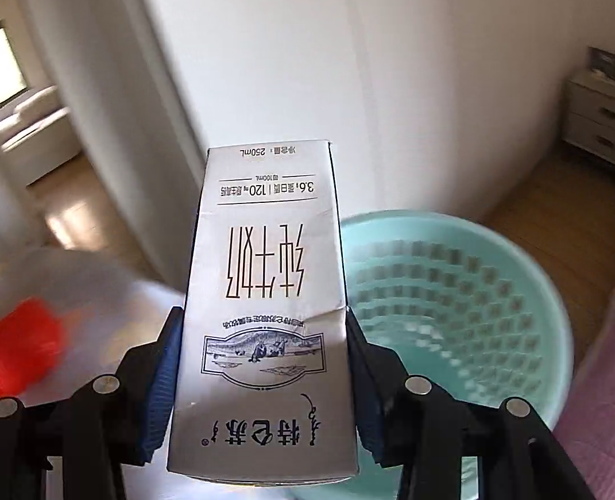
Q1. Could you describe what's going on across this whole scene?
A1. A gripper with dark jaws holds a white carton with Chinese writing, seen upside down, in front of a teal basket with rows of holes. A blurry red object lies on a greyish surface at the left. Behind are a pale wall, wooden flooring and a white piece of furniture with drawers.

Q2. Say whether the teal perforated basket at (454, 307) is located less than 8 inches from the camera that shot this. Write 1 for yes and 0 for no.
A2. 0

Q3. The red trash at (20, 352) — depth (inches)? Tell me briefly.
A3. Estimated at 8.1 inches.

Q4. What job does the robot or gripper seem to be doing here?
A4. Probably putting a carton in a basket

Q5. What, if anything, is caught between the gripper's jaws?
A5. A white milk carton

